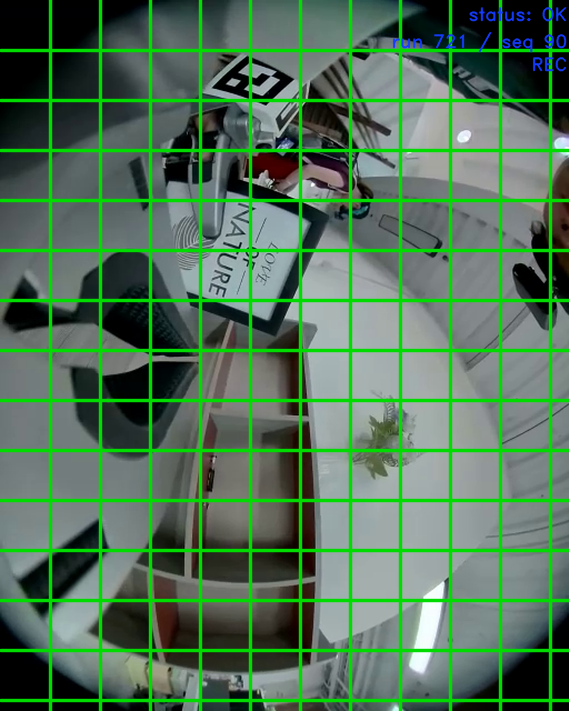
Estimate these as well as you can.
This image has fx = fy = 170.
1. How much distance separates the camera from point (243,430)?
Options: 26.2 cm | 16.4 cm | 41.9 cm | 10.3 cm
41.9 cm
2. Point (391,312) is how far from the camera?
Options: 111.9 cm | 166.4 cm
111.9 cm
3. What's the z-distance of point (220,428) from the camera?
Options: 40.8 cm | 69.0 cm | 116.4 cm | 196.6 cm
40.8 cm
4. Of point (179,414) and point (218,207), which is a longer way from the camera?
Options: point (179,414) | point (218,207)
point (179,414)
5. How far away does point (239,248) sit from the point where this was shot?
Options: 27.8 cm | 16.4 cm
16.4 cm
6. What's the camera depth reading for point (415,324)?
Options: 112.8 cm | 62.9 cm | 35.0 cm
112.8 cm
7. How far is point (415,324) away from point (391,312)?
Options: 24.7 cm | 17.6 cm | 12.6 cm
24.7 cm
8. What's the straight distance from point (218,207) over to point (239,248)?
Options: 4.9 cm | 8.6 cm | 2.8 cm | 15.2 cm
4.9 cm
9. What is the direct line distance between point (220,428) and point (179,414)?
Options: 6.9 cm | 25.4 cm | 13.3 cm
13.3 cm
